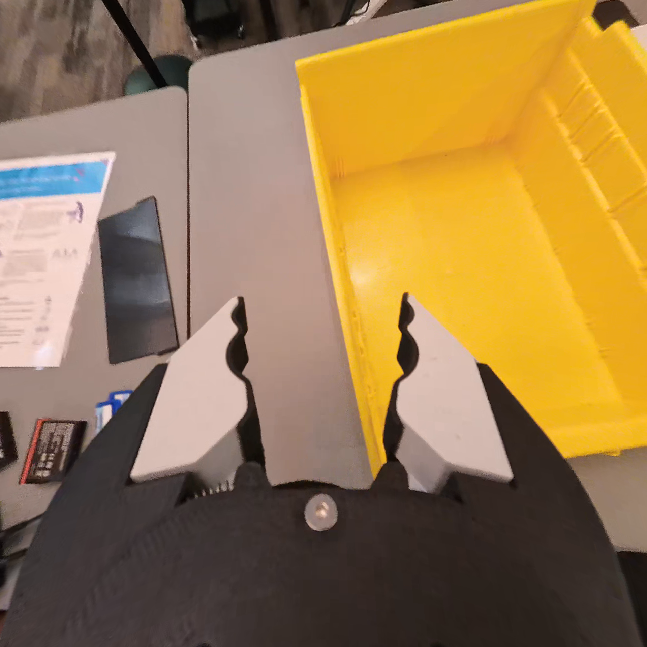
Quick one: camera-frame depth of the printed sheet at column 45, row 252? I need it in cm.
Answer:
It's roughly 32.4 cm from the lens.
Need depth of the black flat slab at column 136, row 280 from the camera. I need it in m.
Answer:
Close to 0.300 m.
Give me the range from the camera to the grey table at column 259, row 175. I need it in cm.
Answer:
30.4 cm or so.
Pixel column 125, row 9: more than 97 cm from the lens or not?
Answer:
Yes
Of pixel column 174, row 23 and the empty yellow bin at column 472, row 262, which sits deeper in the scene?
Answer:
Farther: pixel column 174, row 23
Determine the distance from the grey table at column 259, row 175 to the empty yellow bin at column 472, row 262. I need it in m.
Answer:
Approximately 0.242 m.
